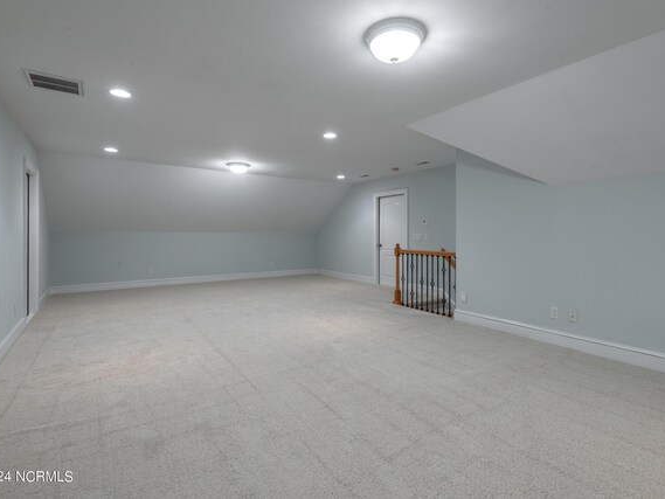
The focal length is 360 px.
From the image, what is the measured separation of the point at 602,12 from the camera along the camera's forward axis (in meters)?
1.87

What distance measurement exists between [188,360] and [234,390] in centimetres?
88

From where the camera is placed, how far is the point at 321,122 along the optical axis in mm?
3919

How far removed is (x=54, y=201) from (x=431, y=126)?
6.65 m

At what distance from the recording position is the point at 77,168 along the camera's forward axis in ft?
20.0

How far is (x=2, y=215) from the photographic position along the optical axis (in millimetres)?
3542

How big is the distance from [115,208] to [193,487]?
668 cm

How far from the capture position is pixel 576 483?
1.68 meters

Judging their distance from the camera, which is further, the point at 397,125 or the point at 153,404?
the point at 397,125

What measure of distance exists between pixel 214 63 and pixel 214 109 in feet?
3.32

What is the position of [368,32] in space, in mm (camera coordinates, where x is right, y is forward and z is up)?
(220, 2135, 1301)

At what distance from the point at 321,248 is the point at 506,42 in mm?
8006

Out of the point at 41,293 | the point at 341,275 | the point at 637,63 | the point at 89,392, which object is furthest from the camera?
the point at 341,275

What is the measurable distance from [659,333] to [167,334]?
194 inches

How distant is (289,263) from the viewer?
9820 millimetres

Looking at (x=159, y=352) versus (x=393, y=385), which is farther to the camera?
(x=159, y=352)

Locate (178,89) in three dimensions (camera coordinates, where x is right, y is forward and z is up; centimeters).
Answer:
(-131, 309, 136)

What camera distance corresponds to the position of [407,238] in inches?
285

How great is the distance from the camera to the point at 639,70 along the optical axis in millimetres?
2286

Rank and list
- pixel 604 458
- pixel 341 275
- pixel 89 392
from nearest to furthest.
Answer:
pixel 604 458
pixel 89 392
pixel 341 275

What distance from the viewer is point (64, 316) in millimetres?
5163

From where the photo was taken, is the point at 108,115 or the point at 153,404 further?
the point at 108,115

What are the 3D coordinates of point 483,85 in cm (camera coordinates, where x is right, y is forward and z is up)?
(122, 285, 132)
